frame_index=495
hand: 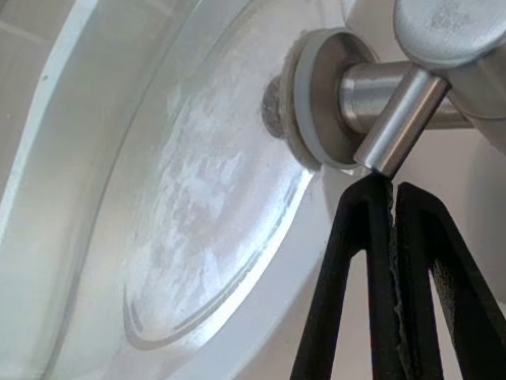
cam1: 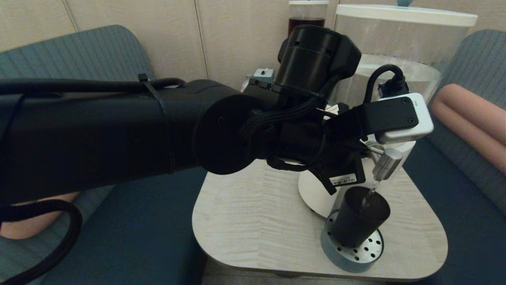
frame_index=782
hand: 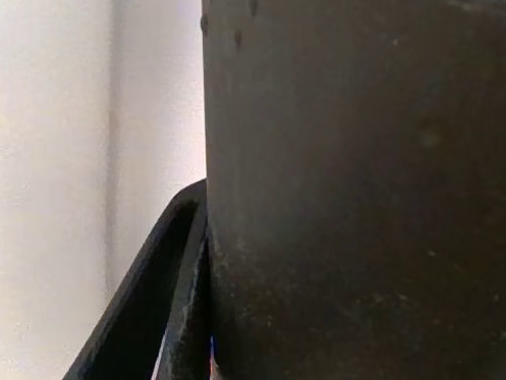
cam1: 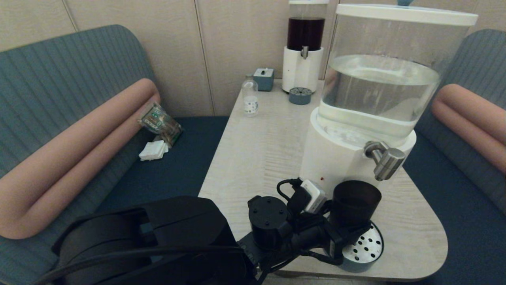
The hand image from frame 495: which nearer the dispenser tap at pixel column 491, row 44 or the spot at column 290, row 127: The dispenser tap at pixel column 491, row 44.
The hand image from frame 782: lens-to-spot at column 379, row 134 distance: 6.4cm.
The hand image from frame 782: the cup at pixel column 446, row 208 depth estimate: 6.5cm.
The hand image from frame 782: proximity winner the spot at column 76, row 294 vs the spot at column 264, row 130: The spot at column 264, row 130.
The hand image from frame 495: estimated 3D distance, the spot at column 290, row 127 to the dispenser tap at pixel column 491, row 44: 6.0cm.
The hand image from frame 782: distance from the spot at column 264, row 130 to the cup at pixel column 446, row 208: 2.2cm.
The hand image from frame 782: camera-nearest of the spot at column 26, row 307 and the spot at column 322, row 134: The spot at column 322, row 134.
